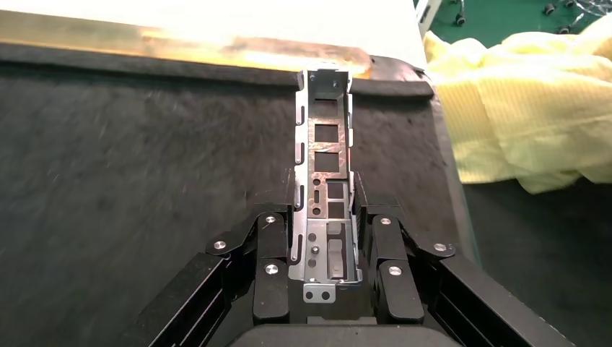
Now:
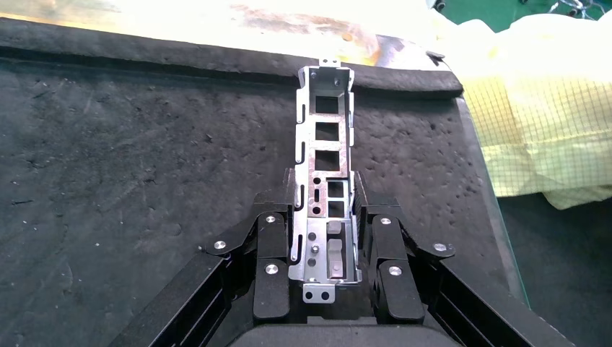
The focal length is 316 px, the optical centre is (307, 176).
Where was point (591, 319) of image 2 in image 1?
[554, 282]
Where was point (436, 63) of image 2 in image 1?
[419, 76]
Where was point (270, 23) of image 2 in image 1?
[291, 51]
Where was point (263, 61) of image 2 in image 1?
[286, 77]
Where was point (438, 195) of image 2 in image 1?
[409, 169]
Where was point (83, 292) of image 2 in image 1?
[175, 216]
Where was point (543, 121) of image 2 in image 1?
[511, 120]
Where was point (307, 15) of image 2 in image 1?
[319, 44]
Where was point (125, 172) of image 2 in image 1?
[197, 148]
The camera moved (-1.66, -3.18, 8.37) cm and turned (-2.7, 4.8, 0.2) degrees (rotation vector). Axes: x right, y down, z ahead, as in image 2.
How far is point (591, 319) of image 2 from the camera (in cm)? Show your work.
Same point in image 1: (554, 282)
Lens distortion: small
Without the rotation = (554, 282) rotated by (2.7, -4.8, -0.2) degrees = (511, 259)
Parallax in x = 511 - 591 = -80 px
Pixels from centre = 511 - 307 = 204 px
Depth = (focal length * move right - pixels from centre * move ahead) / parallax = (316 * (-1.66) - 204 * 8.37) / (-80) = (-524.56 - 1707.48) / (-80) = -2232.04 / (-80) = 27.9 cm
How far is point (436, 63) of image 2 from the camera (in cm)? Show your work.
Same point in image 1: (419, 76)
Lens distortion: small
Without the rotation = (419, 76) rotated by (2.7, -4.8, -0.2) degrees = (391, 62)
Parallax in x = 391 - 436 = -45 px
Pixels from centre = 391 - 307 = 84 px
Depth = (focal length * move right - pixels from centre * move ahead) / parallax = (316 * (-1.66) - 84 * 8.37) / (-45) = (-524.56 - 703.08) / (-45) = -1227.64 / (-45) = 27.3 cm
